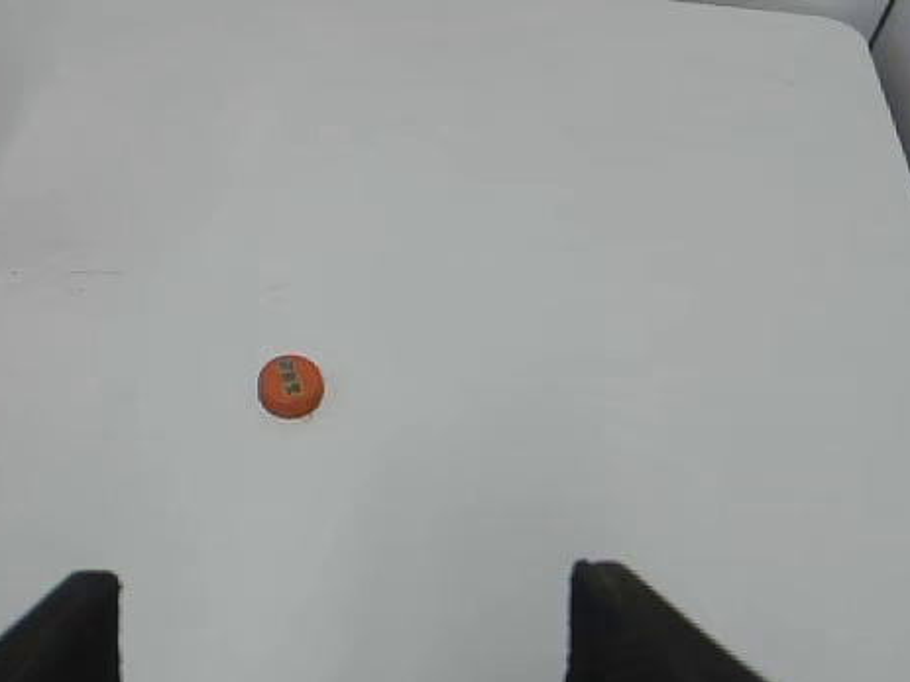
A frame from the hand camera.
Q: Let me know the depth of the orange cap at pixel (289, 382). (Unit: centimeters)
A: The camera is 42.0 cm from the orange cap at pixel (289, 382).
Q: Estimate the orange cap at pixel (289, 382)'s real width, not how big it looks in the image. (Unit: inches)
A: 1.1 in
